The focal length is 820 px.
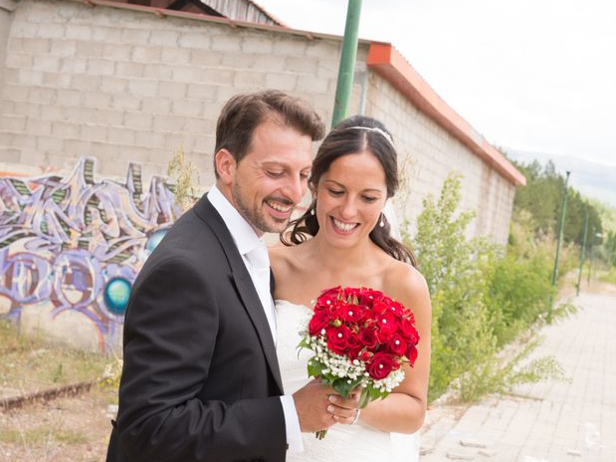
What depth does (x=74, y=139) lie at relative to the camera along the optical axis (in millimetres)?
10697

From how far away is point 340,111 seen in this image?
6500 mm

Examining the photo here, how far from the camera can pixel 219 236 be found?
2348 millimetres

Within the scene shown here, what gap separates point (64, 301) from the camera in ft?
35.6

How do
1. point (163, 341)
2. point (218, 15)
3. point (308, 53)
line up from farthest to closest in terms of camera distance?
point (218, 15)
point (308, 53)
point (163, 341)

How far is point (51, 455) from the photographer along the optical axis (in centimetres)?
648

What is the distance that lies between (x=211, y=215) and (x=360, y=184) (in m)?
1.07

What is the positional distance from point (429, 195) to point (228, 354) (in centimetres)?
730

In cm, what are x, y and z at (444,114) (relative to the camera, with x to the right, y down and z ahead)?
(208, -179, 1263)

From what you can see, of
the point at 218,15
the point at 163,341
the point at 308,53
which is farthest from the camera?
the point at 218,15

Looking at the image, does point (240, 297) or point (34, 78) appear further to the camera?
point (34, 78)

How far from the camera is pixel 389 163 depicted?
136 inches

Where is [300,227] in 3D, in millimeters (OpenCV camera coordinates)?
(-39, -17, 4031)

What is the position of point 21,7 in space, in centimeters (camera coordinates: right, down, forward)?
(-376, -293, 1081)

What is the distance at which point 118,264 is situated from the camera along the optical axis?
10.7 m

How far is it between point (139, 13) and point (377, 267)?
7.72m

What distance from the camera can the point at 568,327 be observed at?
79.3ft

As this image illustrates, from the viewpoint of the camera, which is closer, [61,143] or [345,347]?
[345,347]

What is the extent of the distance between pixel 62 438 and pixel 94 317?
385cm

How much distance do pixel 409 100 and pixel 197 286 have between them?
31.3 ft

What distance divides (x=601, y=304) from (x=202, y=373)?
4120 centimetres

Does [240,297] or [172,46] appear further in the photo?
[172,46]

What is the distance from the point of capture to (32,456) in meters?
6.40
